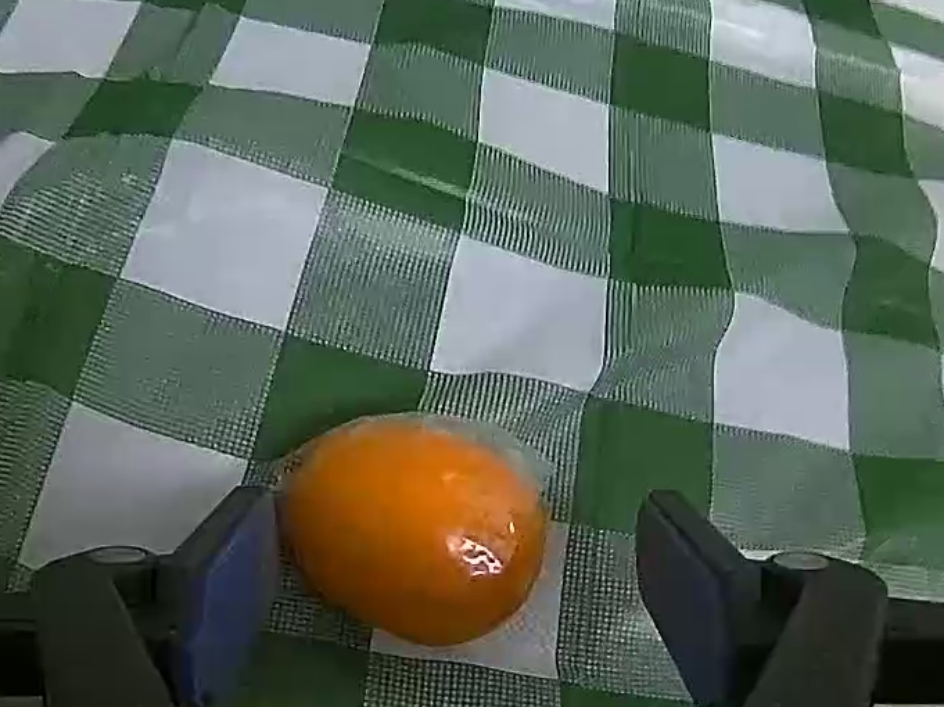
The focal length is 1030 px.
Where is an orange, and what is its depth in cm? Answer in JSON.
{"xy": [411, 521], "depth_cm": 14.8}
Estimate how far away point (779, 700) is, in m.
0.072
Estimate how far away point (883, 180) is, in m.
0.258
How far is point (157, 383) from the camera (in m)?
0.175
